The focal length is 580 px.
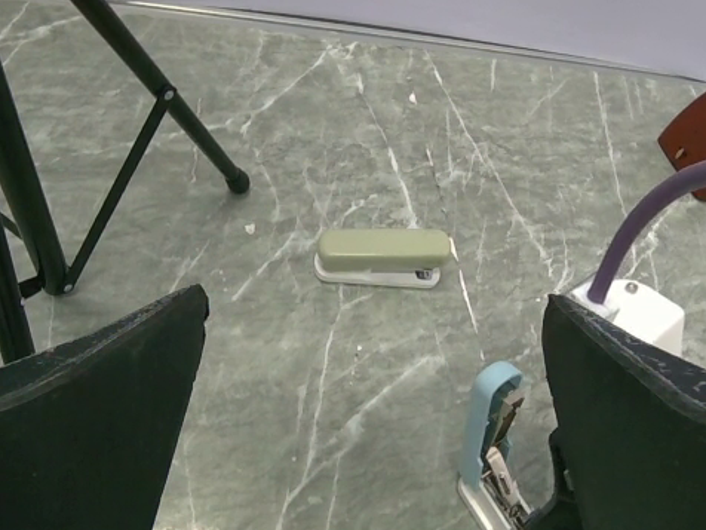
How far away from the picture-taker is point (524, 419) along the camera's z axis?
44.4 centimetres

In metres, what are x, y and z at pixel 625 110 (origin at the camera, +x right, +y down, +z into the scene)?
(0.344, -0.195, 0.701)

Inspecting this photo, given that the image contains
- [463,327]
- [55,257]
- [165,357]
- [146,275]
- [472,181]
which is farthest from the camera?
[472,181]

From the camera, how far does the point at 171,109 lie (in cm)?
36.7

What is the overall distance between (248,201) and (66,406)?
0.421 metres

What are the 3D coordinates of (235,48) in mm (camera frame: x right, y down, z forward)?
(-123, -227, 607)

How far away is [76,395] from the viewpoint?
0.094 m

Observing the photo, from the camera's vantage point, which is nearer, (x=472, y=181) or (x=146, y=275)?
(x=146, y=275)

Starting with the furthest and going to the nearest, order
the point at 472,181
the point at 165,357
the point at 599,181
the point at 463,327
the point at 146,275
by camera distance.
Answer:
1. the point at 599,181
2. the point at 472,181
3. the point at 463,327
4. the point at 146,275
5. the point at 165,357

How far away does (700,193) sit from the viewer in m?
0.625

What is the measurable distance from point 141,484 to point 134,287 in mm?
343

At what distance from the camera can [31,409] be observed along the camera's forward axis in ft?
0.273

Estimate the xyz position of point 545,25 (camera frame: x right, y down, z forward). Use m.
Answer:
(0.247, -0.308, 0.716)

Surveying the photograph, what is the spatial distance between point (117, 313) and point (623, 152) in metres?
0.560

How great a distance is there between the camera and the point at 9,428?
0.079 meters

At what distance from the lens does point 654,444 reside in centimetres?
8.3

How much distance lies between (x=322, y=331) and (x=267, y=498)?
12.4cm

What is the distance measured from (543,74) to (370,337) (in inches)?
17.65

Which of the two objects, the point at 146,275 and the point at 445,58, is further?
the point at 445,58

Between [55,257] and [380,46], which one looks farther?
[380,46]

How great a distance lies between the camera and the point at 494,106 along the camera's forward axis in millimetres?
647

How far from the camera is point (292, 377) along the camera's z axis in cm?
42.6

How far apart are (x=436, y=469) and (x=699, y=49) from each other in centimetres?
70.9
